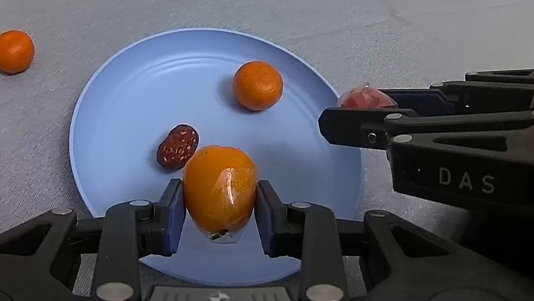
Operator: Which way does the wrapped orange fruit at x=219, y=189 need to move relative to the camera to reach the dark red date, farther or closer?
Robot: Farther.
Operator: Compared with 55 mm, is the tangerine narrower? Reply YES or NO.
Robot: YES.
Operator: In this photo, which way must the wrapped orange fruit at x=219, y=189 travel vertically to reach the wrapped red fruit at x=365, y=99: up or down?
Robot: Up.
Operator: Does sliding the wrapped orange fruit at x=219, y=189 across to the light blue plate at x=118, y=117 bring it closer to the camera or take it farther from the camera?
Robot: Farther.
